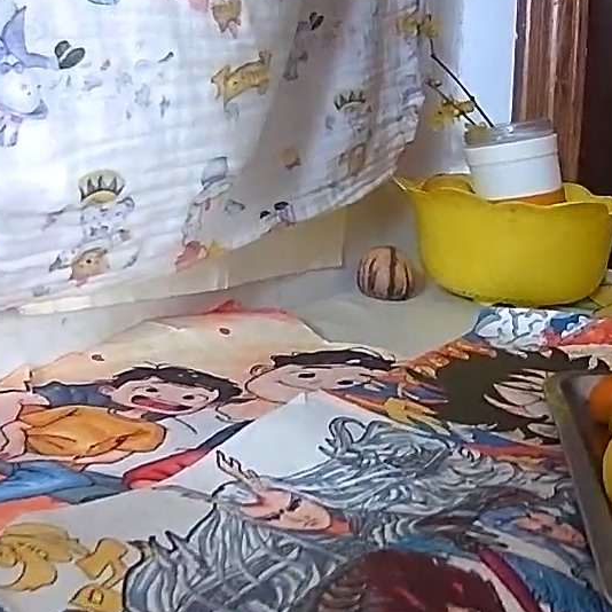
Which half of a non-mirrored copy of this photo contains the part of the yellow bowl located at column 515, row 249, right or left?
right
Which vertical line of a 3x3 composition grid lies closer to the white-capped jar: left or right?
right
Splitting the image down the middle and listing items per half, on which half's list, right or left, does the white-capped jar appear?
right
